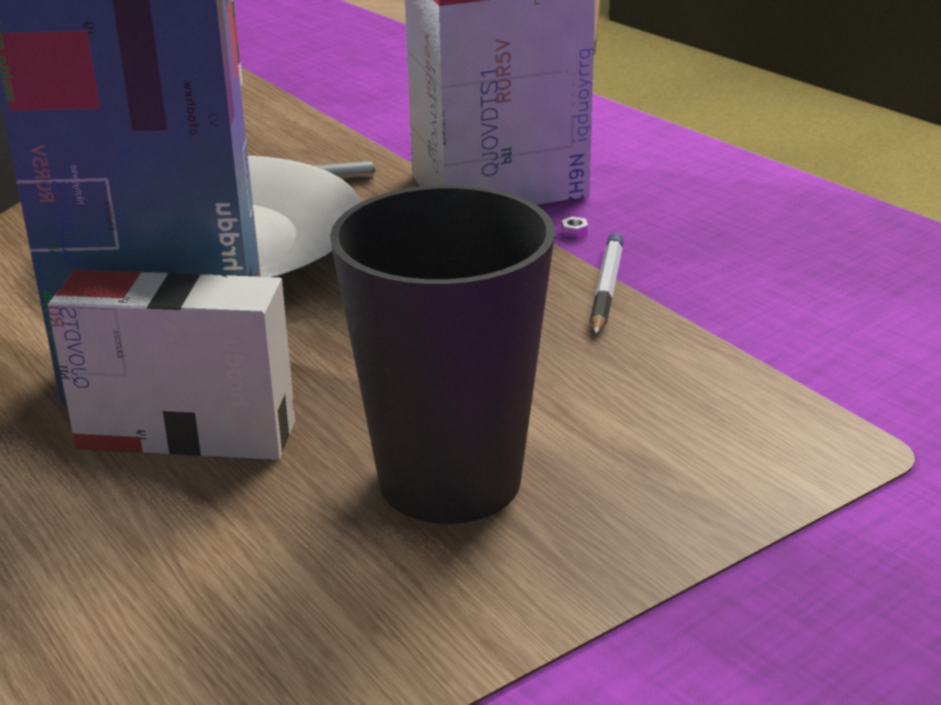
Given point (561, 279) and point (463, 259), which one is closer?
point (463, 259)

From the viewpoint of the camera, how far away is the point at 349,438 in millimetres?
596

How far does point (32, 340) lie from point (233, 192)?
16.2 centimetres

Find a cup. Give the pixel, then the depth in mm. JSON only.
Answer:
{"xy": [446, 341], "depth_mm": 491}

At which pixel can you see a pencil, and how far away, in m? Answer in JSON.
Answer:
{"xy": [606, 282], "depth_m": 0.695}

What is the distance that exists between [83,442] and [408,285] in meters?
0.19

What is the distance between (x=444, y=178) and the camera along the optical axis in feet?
2.51

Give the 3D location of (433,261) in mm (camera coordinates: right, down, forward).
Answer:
(-15, -36, 556)

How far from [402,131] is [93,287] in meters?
0.36

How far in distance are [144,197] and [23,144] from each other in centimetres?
5.1

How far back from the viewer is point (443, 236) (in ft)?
1.81

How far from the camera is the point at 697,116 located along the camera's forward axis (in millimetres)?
2721

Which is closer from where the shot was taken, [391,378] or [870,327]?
[391,378]

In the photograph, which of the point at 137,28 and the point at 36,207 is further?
the point at 36,207

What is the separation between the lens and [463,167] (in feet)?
2.51

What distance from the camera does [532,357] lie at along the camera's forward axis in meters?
0.52

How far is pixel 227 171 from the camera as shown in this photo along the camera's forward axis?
567 mm

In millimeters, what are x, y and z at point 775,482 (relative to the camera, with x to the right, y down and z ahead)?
(122, 52, 564)

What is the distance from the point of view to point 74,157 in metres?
0.56
